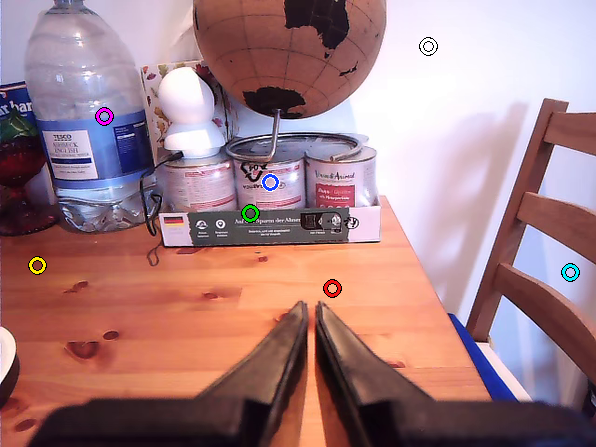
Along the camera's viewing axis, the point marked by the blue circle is 57.0 cm out.
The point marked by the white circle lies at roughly 67.0 cm from the camera.
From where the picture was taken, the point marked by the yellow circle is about 57.1 cm away.
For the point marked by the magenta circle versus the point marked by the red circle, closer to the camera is the point marked by the red circle.
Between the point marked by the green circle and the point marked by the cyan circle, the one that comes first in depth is the point marked by the green circle.
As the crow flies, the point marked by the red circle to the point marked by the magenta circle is 41.1 cm.
